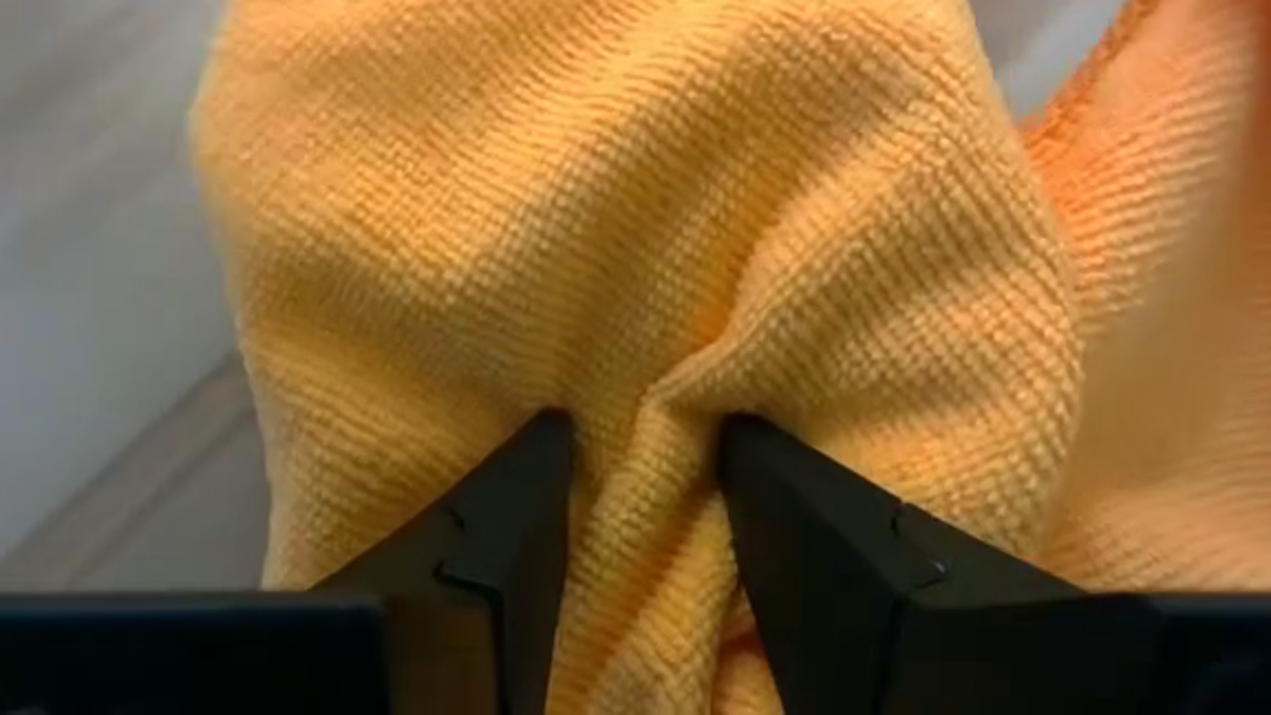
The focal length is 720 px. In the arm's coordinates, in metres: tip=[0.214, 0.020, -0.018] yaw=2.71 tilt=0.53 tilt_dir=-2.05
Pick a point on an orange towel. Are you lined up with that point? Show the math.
Orange towel: at (641, 418)
Going straight down, the gripper lands at: (657, 448)
Gap right in the image ≈ -0.003 m
Gap up in the image ≈ 0.004 m
Image right, in the arm's axes = (cos(yaw), sin(yaw)) = (cos(2.71), sin(2.71)) = (-0.908, 0.418)
Image up, in the arm's axes = (-sin(yaw), cos(yaw)) = (-0.418, -0.908)
Move = gap right · image right + gap up · image up = -0.003 · (-0.908, 0.418) + 0.004 · (-0.418, -0.908) = (0.001, -0.005) m
Goal = tip + move = (0.214, 0.020) + (0.001, -0.005) = (0.215, 0.015) m
Distance to move = √(0.001² + (-0.005)²) = 0.005 m
Lined up (within 0.02 m)? 0.005 < 0.02, so yes
